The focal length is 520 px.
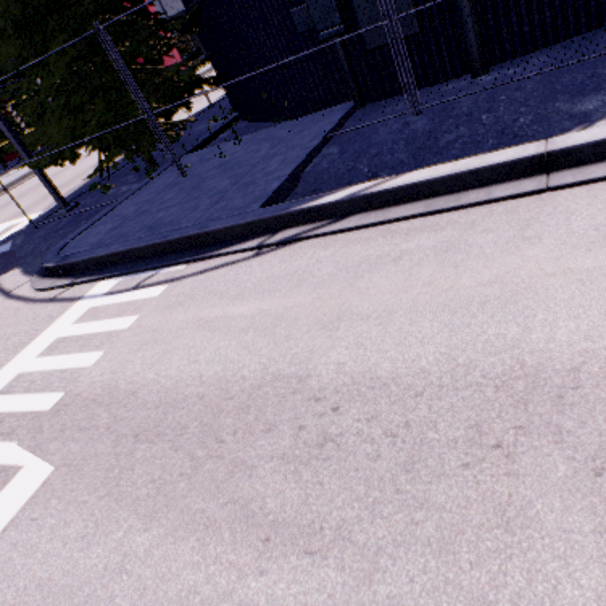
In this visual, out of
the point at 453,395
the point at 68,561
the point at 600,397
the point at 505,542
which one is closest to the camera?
the point at 505,542

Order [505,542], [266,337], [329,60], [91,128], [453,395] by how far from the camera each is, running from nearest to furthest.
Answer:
[505,542] → [453,395] → [266,337] → [329,60] → [91,128]

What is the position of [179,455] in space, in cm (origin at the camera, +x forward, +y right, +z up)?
(420, -97, -124)

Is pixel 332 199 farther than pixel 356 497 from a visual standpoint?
Yes

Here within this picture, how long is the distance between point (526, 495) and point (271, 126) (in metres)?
12.2

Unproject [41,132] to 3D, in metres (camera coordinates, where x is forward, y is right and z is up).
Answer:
(14.44, -6.57, 4.25)

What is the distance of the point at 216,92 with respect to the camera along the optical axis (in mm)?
26678

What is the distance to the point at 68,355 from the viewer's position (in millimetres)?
6888

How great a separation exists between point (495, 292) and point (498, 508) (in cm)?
206

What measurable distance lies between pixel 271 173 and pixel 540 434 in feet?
23.6

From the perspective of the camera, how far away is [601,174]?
16.1 ft

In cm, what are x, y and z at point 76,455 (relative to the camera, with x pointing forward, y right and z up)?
(485, -203, -141)

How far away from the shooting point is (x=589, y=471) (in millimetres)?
2552

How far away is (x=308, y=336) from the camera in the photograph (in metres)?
4.87

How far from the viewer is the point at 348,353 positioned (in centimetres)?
436

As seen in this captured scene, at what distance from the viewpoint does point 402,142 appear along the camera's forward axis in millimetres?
8473

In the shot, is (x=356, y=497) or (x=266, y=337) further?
(x=266, y=337)

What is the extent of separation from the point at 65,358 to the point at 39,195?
16109 mm

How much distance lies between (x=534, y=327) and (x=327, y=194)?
397 centimetres

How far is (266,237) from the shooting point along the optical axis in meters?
7.26

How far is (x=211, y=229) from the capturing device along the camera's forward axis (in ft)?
25.8

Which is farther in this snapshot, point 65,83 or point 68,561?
point 65,83

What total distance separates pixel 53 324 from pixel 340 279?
15.9 feet
